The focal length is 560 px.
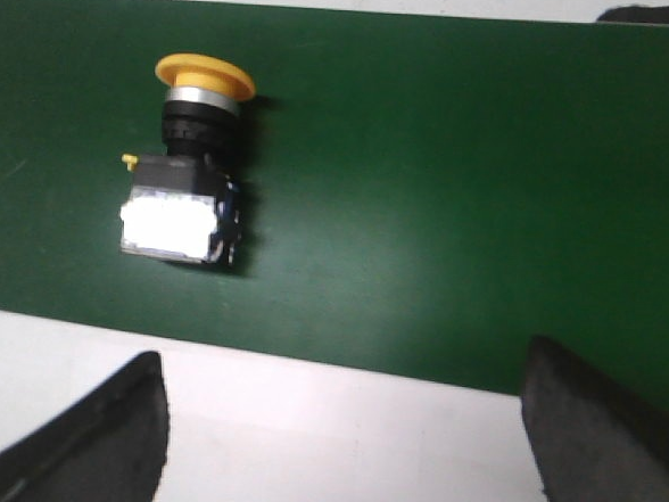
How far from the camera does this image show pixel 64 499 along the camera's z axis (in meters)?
0.078

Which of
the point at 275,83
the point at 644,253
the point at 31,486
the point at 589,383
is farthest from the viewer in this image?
the point at 275,83

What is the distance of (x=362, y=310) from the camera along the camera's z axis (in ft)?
0.709

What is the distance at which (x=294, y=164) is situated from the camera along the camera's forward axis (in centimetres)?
23.1

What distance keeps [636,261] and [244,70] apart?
0.175 m

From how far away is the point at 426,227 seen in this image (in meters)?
0.218

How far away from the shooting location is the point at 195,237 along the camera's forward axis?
20.5 cm

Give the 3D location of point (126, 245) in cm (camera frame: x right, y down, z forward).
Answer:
(-7.7, -0.2, 20.9)

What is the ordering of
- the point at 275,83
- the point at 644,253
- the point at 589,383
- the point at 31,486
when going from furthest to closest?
1. the point at 275,83
2. the point at 644,253
3. the point at 589,383
4. the point at 31,486

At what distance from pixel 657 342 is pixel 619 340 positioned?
13mm

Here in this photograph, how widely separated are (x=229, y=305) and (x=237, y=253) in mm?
21

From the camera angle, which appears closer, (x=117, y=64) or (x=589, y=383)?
(x=589, y=383)

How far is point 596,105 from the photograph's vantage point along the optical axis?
21.7cm

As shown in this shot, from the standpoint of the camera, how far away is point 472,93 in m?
0.225

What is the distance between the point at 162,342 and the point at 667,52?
0.880ft

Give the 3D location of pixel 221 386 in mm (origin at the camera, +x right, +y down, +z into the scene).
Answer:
(-58, 69, 289)

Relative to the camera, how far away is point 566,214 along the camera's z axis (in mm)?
211

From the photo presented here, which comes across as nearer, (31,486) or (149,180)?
(31,486)

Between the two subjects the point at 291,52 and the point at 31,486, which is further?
the point at 291,52

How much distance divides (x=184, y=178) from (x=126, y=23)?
9.8cm

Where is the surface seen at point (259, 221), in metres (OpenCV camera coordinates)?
(-0.031, -0.012, 0.229)

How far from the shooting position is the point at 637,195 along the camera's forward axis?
209 millimetres

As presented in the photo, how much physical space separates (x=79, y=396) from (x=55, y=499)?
0.809 ft
